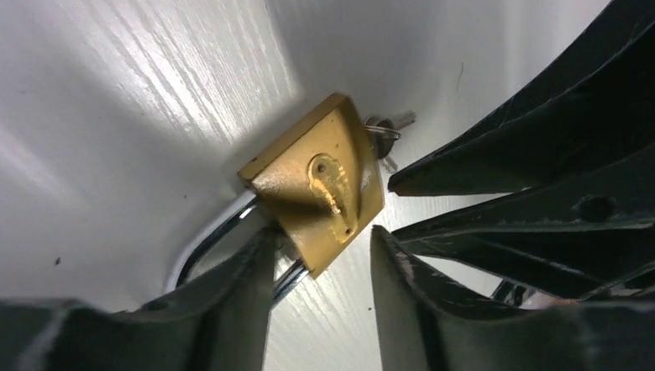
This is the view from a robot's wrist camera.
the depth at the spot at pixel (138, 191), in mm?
It's roughly 109mm from the lens.
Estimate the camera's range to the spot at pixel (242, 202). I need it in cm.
Looks like 13.6cm.
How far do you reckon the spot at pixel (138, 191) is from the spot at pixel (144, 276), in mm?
Roughly 31mm in a straight line.
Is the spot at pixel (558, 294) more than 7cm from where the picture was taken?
yep
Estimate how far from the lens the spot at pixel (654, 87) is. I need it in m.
The camera is 0.115m from the spot at pixel (654, 87).
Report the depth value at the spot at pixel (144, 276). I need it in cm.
The depth is 12.0cm.
